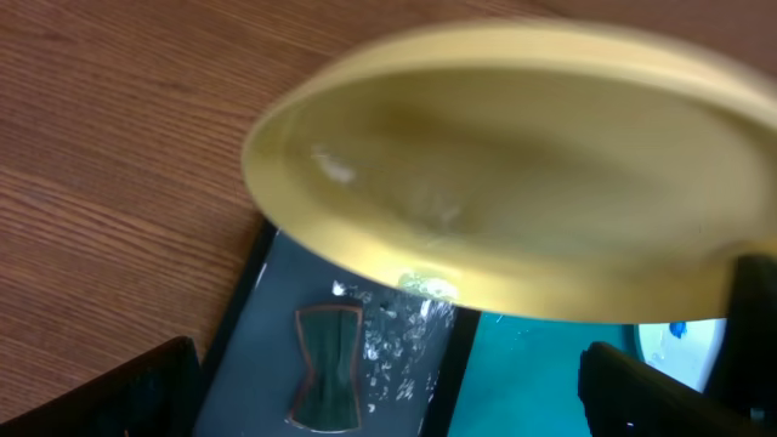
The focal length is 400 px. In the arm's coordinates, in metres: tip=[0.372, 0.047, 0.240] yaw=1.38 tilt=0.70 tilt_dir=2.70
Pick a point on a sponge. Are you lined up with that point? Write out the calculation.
Sponge: at (328, 363)
Where the gripper would land if lowered vertically: (328, 322)
Error right in the image ~ 0.002 m
Error up in the image ~ -0.031 m
Image right, in the arm's axes = (cos(yaw), sin(yaw)) = (cos(1.38), sin(1.38)) = (0.190, 0.982)
Image up, in the arm's axes = (-sin(yaw), cos(yaw)) = (-0.982, 0.190)
Move = error right * image right + error up * image up = 0.002 * (0.190, 0.982) + (-0.031) * (-0.982, 0.190) = (0.031, -0.004) m
Goal = tip + move = (0.372, 0.047) + (0.031, -0.004) = (0.403, 0.043) m
Distance to move = sqrt(0.031**2 + (-0.004)**2) = 0.031 m
Lined up (within 0.02 m)? 0.031 >= 0.02, so no
